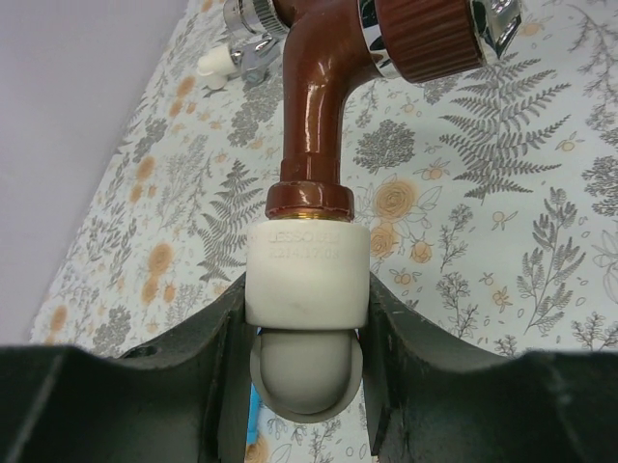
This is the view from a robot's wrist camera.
Planning a pinch grasp on the white pipe fitting at pixel [307, 265]: how wide is it?
A: 6.5 cm B: 3.2 cm C: 1.6 cm D: 13.0 cm

B

Let me know the length of the white pipe fitting at pixel [307, 265].
A: 8.8 cm B: 5.8 cm

B

